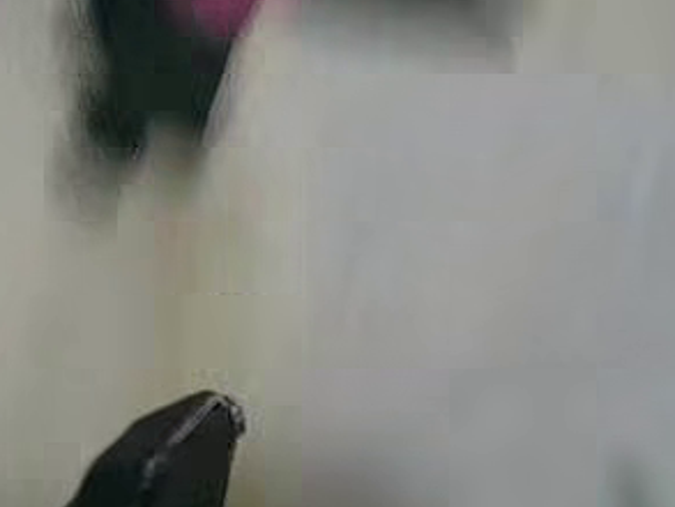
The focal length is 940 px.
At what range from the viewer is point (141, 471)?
0.279 feet

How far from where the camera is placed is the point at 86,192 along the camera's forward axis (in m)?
0.192

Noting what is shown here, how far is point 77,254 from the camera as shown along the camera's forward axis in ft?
0.603

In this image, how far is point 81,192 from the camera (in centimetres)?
19.1

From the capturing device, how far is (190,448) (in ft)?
0.311

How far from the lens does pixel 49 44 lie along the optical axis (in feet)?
0.691
